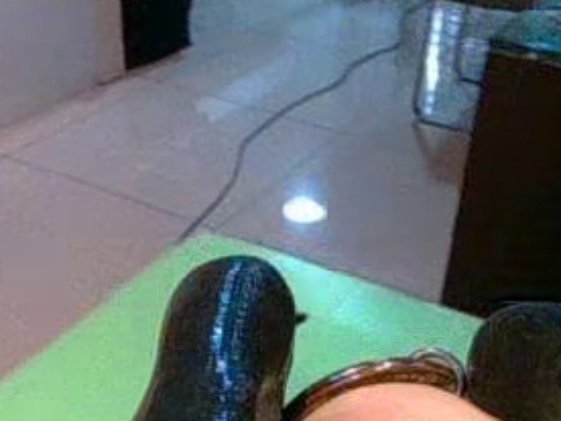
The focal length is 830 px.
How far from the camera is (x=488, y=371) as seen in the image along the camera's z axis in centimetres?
9.1

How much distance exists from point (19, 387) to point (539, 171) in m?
0.633

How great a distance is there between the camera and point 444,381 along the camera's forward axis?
0.311 ft

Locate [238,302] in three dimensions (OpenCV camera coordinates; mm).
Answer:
(-4, 9, 84)

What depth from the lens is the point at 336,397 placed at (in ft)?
0.293

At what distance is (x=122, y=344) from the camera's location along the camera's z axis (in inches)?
16.47

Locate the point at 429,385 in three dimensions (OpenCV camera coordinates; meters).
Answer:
(0.017, 0.020, 0.094)

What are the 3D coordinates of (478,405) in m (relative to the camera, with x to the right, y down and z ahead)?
(0.023, 0.023, 0.093)

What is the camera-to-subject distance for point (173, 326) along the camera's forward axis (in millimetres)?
82

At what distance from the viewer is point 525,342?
8.4cm

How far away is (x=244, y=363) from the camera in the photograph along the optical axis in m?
0.075

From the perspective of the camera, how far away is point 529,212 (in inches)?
34.94

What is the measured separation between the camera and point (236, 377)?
0.073m
